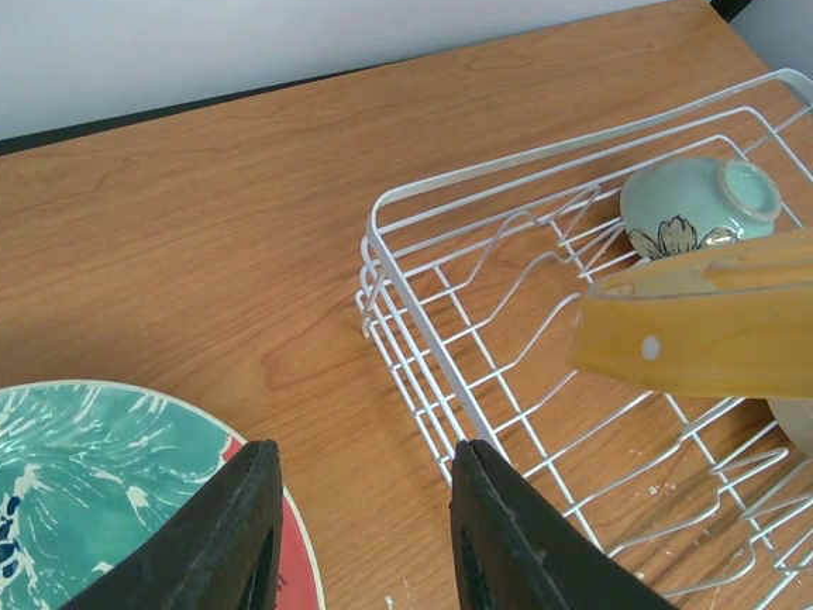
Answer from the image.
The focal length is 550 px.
Q1. If the dish rack at (689, 489) were pushed directly toward the centre of the photo, which way would it move in the image, right or left?
A1. left

Q2. Poking the small teal bowl at (682, 204) so it moves toward the image's vertical centre line: left or right side?
A2. right

